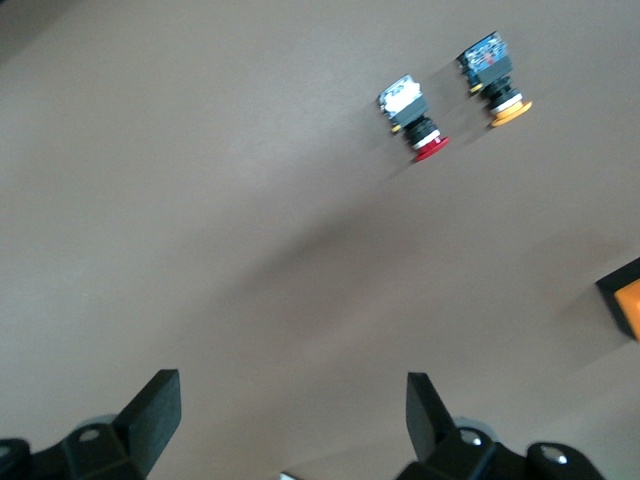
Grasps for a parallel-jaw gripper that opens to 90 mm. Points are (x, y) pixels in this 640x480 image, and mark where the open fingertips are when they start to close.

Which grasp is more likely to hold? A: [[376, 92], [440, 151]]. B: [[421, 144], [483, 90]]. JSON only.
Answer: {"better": "A", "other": "finger_hits_object"}

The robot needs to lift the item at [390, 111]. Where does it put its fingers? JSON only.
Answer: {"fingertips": [[384, 137], [433, 104]]}

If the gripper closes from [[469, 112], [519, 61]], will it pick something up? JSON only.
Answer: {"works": true}

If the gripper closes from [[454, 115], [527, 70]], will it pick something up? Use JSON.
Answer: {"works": true}

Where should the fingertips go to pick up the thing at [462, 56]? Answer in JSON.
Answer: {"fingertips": [[461, 99], [514, 67]]}

